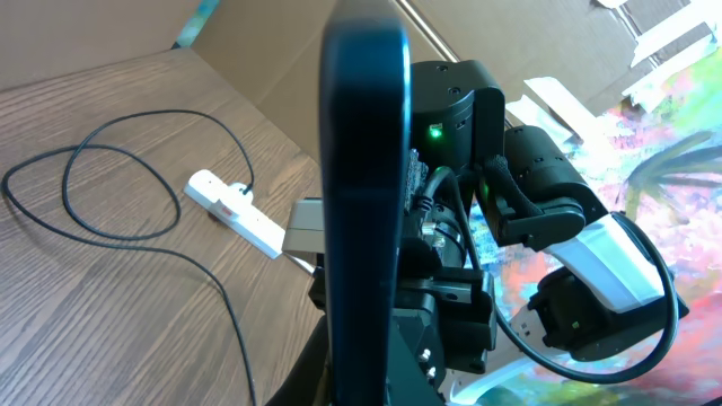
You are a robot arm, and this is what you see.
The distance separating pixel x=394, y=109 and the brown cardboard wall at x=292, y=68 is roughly 94.8 centimetres.
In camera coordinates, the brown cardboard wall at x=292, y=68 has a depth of 91.4 centimetres.
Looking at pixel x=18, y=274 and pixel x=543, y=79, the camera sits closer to pixel x=18, y=274.
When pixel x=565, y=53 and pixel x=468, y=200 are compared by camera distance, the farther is pixel x=565, y=53.
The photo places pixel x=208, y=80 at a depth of 88.1 centimetres.
